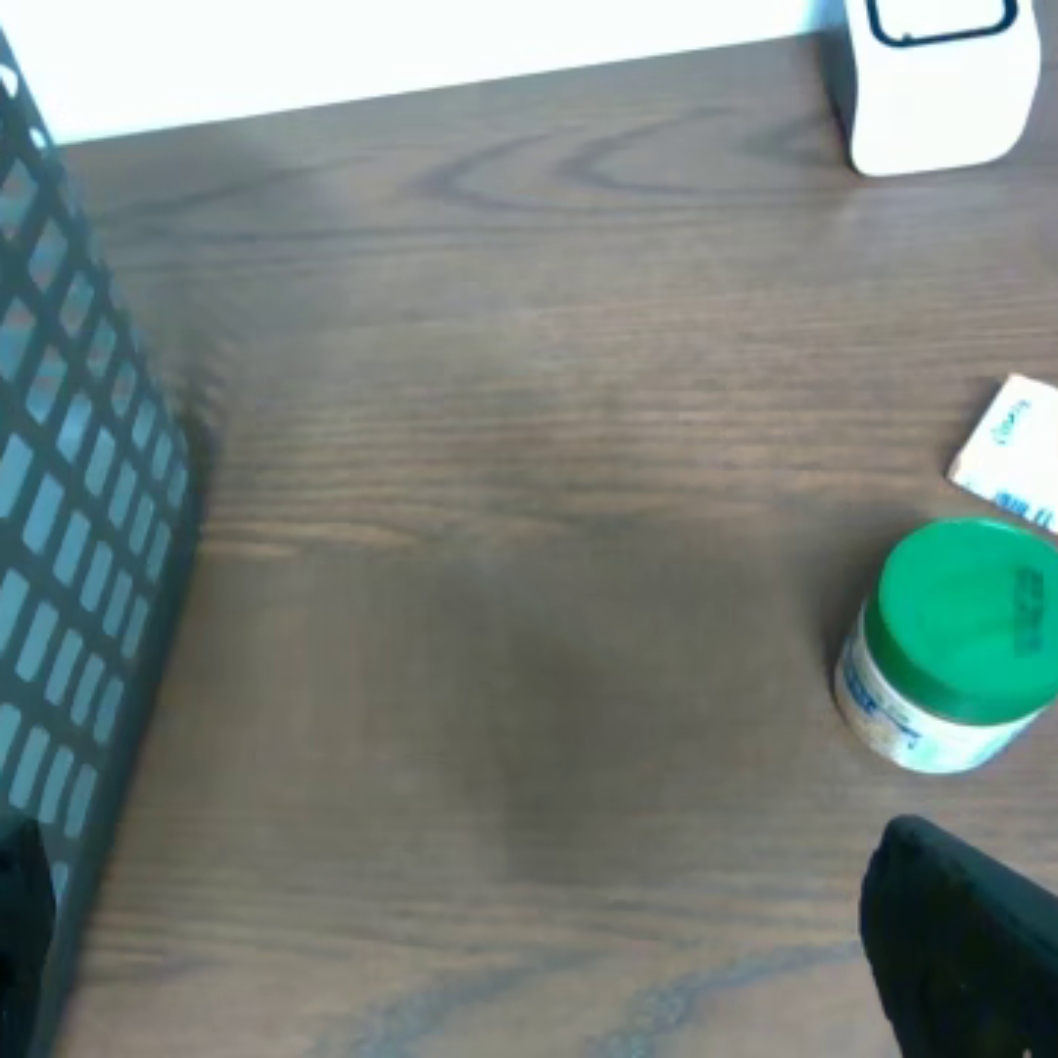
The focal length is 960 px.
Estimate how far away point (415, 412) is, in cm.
49.1
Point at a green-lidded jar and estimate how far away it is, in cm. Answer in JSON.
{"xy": [968, 645], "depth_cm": 30.4}
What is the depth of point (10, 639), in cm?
30.3
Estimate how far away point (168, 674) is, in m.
0.440
